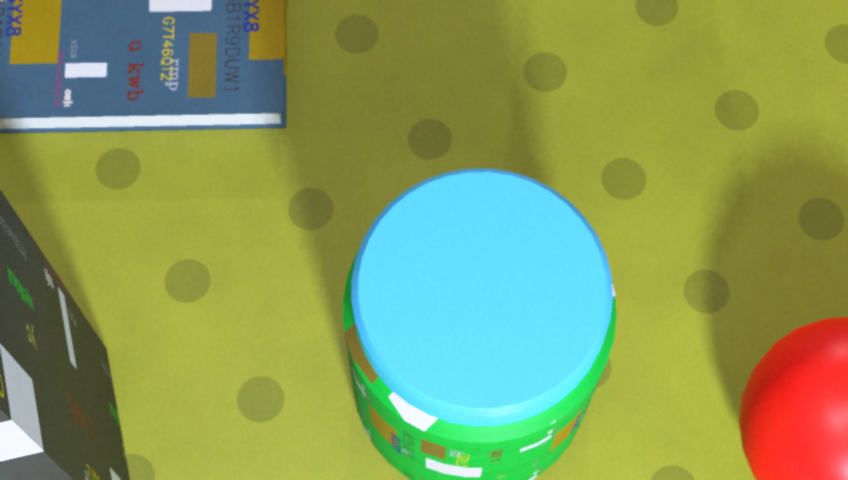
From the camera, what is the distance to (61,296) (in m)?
0.476

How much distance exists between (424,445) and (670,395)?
11.5 cm

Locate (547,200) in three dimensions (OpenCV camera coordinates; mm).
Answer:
(36, -12, 458)

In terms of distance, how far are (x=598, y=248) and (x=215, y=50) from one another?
0.192 meters

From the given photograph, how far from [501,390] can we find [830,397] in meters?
0.114

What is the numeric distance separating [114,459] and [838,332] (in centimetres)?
23.6

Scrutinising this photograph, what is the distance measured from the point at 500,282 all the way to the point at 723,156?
16.4 cm

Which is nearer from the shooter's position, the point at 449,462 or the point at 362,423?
the point at 449,462

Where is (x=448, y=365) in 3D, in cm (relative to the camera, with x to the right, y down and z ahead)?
(0.7, 3.5, 44.1)

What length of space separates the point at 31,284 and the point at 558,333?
146 millimetres

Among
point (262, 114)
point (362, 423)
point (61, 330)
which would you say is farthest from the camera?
point (262, 114)

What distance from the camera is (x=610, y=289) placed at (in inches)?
17.72

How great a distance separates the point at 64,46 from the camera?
579 mm

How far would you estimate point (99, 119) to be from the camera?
0.576 meters

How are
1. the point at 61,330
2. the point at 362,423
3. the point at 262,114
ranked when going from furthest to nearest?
1. the point at 262,114
2. the point at 362,423
3. the point at 61,330

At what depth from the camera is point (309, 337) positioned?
0.556 metres

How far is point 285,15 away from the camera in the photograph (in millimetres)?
598

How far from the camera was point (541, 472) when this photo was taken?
53.0 centimetres

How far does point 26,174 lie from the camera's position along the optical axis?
1.892 ft

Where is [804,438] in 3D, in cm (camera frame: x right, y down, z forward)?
(11.7, 6.1, 48.6)

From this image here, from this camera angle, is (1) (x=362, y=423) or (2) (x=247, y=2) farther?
(2) (x=247, y=2)

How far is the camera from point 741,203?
1.883ft

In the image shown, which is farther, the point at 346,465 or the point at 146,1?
the point at 146,1
